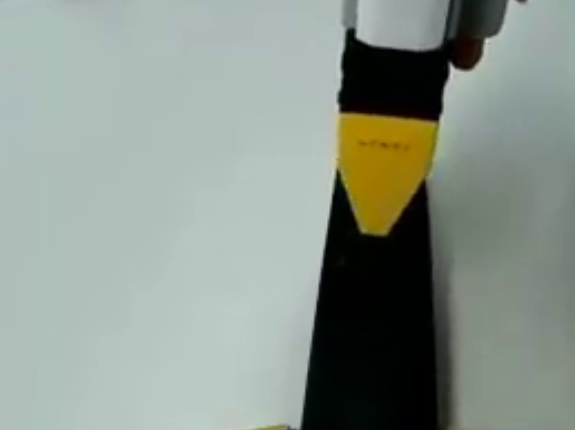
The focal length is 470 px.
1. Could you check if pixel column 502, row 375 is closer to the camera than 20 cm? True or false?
true
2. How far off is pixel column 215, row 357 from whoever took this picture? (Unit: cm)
It's 15.4 cm away.
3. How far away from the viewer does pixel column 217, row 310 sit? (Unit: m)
That's 0.168 m.
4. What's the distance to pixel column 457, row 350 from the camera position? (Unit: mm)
Around 142 mm.
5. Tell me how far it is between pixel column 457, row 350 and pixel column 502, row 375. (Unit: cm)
Estimated: 1.7 cm.
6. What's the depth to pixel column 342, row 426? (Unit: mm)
Roughly 106 mm from the viewpoint.
